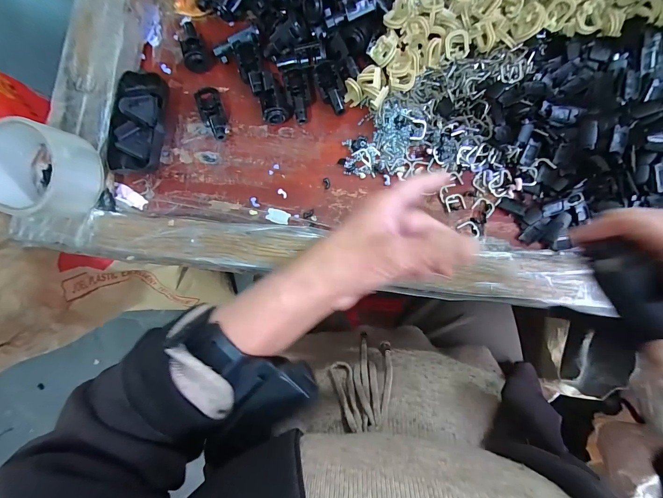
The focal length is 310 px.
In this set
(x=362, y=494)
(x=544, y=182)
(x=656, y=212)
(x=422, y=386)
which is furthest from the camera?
(x=544, y=182)

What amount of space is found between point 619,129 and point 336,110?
0.840 ft

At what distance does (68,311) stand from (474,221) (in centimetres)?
81.1

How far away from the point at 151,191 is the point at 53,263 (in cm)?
47.1

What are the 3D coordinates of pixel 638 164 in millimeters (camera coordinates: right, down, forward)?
(270, -74, 269)

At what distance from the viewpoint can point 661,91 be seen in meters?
0.271

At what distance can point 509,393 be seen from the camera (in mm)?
305

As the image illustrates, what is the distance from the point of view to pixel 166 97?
337 millimetres

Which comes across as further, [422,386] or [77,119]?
[77,119]

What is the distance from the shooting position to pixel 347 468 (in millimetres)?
142

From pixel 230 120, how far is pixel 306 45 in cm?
11.3

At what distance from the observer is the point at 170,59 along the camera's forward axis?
35.9 centimetres

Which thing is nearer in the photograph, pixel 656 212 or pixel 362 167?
pixel 656 212

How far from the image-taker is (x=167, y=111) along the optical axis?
34.2 centimetres

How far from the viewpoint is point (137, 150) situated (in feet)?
1.089

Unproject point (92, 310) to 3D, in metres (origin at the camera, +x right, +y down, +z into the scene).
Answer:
(-0.584, 0.149, 0.750)

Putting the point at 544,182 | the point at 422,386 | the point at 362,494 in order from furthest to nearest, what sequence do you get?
the point at 544,182 → the point at 422,386 → the point at 362,494

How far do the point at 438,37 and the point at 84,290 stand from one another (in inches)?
33.41

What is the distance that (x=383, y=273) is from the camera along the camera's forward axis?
181 millimetres

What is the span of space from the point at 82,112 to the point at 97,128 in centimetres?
2.3

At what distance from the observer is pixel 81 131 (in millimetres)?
325

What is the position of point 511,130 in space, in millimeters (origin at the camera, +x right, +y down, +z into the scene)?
(169, -112, 289)
